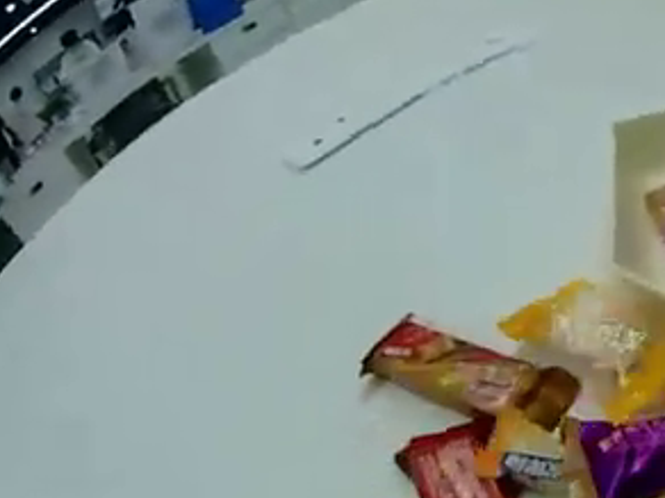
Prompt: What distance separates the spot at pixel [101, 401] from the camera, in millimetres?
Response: 302 millimetres.

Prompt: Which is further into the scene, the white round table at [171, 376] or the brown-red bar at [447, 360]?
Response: The white round table.

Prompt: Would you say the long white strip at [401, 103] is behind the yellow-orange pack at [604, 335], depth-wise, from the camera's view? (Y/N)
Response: Y.

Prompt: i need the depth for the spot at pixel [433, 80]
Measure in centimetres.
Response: 43.6 centimetres.

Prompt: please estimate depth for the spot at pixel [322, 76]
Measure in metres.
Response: 0.600 metres.

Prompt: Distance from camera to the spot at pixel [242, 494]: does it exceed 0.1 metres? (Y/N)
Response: Y.

